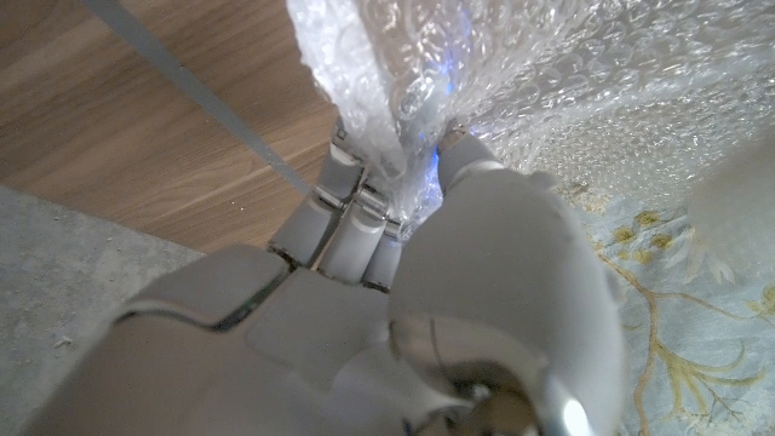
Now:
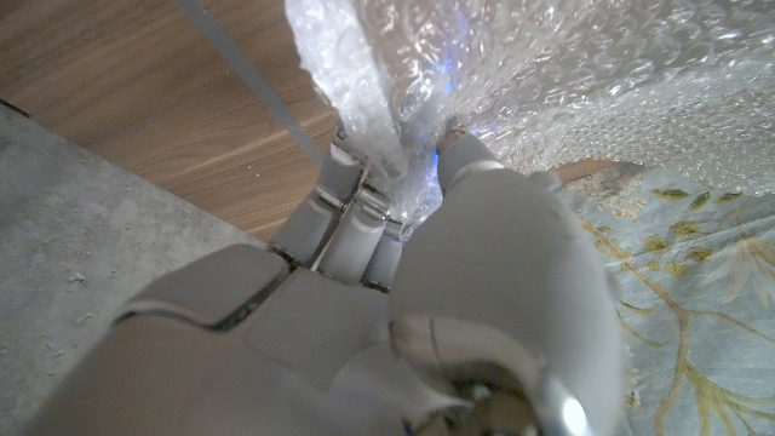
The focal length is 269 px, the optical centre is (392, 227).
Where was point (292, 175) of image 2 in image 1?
[277, 205]
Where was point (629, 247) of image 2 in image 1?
[600, 239]
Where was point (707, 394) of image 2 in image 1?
[677, 368]
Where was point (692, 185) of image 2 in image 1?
[649, 180]
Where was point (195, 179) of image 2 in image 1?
[178, 220]
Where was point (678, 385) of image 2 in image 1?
[652, 363]
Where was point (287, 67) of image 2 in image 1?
[268, 110]
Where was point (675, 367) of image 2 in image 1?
[648, 347]
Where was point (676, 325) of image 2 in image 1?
[646, 308]
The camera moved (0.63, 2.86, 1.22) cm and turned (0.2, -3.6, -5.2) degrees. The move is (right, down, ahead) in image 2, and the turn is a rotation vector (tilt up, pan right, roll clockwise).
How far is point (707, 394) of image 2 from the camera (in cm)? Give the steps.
In image 1: (677, 368)
Lens distortion: small, but non-square pixels can throw off triangulation
Depth: about 38.1 cm
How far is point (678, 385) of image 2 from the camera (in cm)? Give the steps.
In image 1: (652, 363)
Lens distortion: small, but non-square pixels can throw off triangulation
Depth: about 39.7 cm
